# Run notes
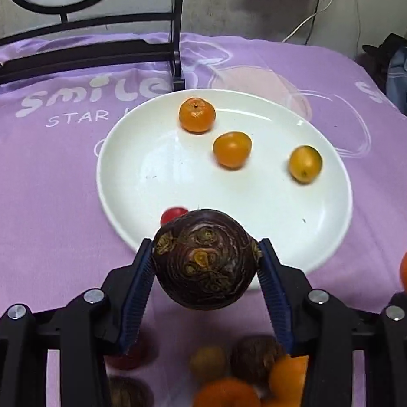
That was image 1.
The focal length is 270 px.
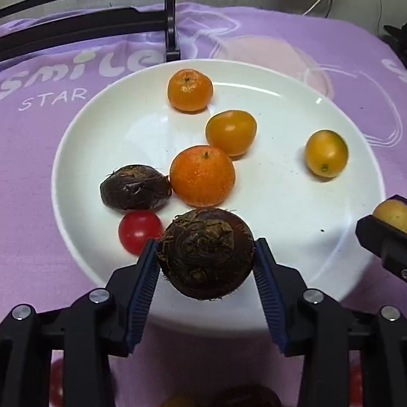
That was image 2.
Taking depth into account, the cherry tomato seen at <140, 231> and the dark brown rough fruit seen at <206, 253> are 5.8 centimeters apart.
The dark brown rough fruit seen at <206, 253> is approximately 4.1 centimeters in width.
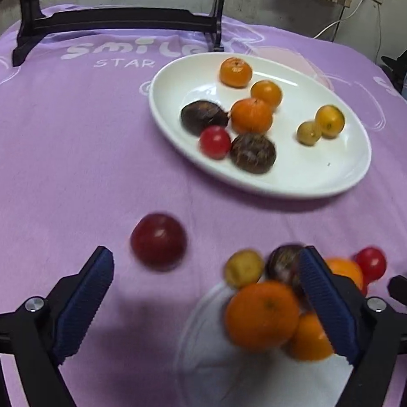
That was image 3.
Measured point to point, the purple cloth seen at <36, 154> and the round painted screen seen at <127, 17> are 30.3 centimeters apart.
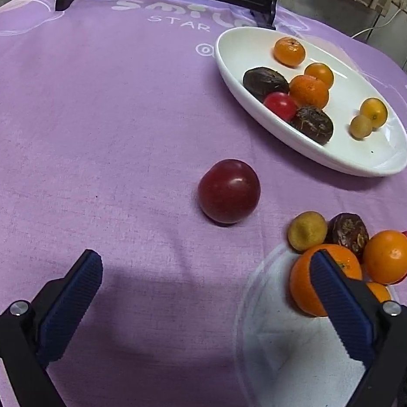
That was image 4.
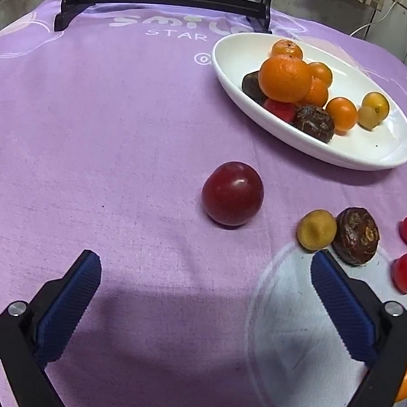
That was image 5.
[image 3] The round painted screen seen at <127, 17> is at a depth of 38.0 centimeters.
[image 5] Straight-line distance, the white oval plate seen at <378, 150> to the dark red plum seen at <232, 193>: 20.1 centimeters.
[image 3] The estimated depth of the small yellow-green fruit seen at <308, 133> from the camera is 27.3 centimeters.
